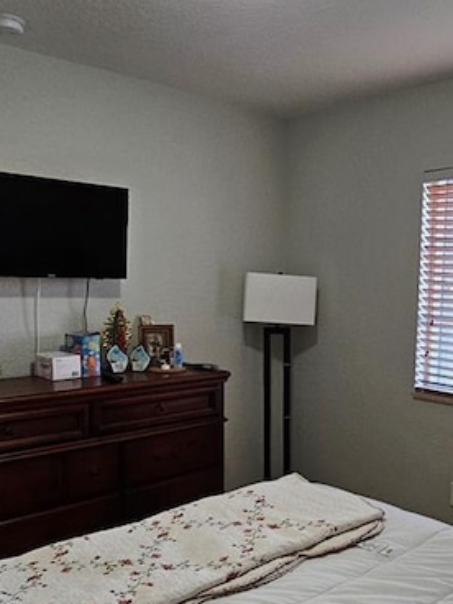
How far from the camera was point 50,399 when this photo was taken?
271 cm

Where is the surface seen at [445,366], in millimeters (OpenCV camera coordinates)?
(1142, 341, 3141)

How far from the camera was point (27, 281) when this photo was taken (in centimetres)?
317

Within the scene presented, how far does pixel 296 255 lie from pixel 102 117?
1357 millimetres

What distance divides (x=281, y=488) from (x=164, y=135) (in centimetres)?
209

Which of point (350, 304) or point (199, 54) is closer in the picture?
point (199, 54)

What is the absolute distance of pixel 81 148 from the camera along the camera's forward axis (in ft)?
10.9

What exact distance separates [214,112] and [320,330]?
1388 mm

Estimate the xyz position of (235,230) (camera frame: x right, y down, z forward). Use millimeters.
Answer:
(79, -406, 3878)

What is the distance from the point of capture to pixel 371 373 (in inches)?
138

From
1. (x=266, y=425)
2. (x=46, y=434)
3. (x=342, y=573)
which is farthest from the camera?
(x=266, y=425)

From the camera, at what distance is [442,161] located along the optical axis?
10.3 feet

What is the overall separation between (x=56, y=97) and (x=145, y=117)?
466 millimetres

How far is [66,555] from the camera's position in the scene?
1.80 m

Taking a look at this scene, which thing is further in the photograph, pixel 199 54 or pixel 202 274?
pixel 202 274

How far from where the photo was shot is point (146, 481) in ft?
9.91

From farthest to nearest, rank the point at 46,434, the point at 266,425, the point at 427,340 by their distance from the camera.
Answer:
the point at 266,425 → the point at 427,340 → the point at 46,434

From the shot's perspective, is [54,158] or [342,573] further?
[54,158]

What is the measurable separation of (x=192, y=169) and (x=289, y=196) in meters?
0.68

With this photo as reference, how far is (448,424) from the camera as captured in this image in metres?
3.07

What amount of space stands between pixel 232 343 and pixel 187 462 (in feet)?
3.03

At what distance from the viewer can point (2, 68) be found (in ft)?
10.1

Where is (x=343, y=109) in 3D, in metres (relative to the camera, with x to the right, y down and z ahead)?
(0.69, -1.08, 3.68)
